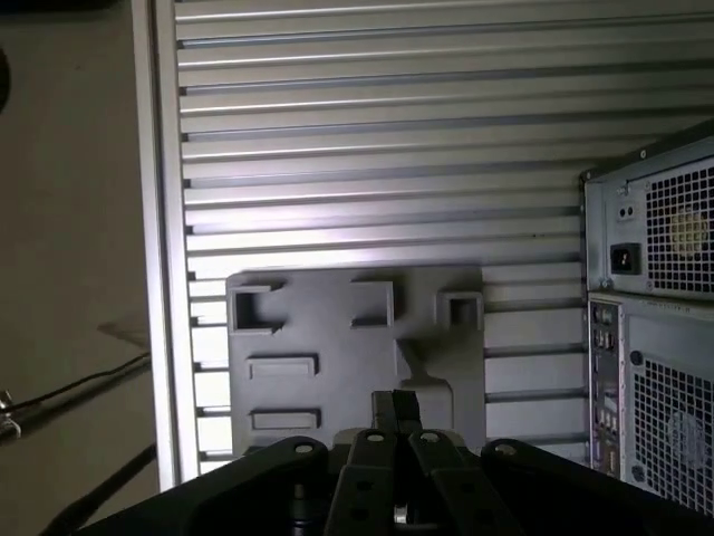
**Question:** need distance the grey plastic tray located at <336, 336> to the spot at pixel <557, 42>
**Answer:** 31.0 cm.

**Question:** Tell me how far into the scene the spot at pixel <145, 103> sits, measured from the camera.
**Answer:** 37.8 cm.

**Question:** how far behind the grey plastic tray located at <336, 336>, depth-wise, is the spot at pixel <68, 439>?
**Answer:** 82.7 cm.

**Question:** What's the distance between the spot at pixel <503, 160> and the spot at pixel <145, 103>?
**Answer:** 31.2 cm.

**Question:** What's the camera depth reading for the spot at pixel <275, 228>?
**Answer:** 38.0 cm.

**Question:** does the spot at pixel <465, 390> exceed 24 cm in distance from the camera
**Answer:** Yes.

